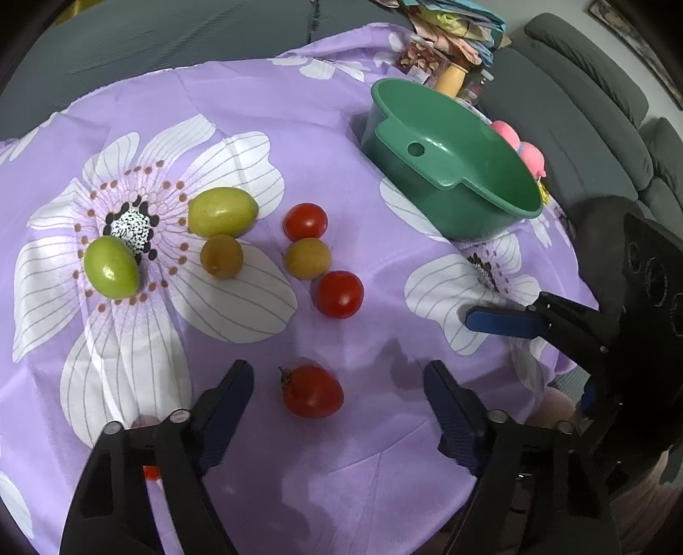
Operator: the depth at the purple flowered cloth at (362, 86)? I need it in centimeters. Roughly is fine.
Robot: Around 31 centimetres.
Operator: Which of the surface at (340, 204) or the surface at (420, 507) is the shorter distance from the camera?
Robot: The surface at (420, 507).
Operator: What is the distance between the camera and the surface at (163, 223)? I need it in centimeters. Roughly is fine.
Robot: Around 15 centimetres.
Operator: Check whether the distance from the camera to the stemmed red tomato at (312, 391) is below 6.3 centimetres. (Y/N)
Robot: N.
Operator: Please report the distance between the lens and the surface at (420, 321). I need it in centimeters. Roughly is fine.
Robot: Around 17 centimetres.
